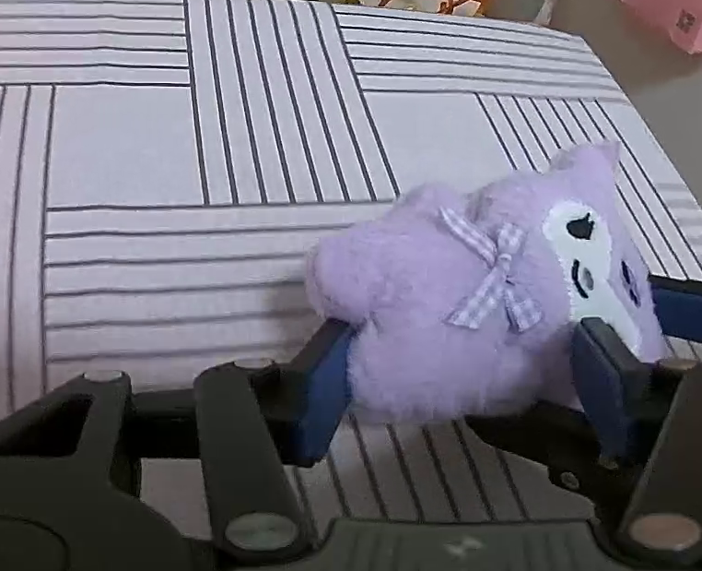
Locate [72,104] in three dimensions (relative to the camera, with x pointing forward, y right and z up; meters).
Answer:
(0.238, -0.107, 0.063)

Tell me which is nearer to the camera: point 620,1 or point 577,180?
point 577,180

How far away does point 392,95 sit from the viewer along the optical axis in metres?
0.29

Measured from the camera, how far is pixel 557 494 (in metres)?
0.20

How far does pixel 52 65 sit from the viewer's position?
0.25 m

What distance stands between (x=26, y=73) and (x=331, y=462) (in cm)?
18.3

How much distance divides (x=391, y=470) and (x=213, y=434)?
0.11m

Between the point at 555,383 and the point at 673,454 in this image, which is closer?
the point at 673,454

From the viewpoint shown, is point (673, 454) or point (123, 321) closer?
point (673, 454)

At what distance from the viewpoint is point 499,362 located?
0.508 feet

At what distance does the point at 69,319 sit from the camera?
19.2 centimetres

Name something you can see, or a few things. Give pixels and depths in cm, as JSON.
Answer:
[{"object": "striped bed sheet", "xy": [84, 157], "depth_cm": 22.6}, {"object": "purple plush toy", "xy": [452, 304], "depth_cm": 15.4}]

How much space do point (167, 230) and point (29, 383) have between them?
69 mm

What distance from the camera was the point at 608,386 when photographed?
0.12 metres

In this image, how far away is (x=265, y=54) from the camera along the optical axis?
28.1cm

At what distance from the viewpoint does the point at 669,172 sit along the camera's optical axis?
308 millimetres

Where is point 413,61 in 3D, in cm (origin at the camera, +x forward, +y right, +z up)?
(30.6, 2.8, 10.3)

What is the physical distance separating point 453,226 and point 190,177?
0.360ft
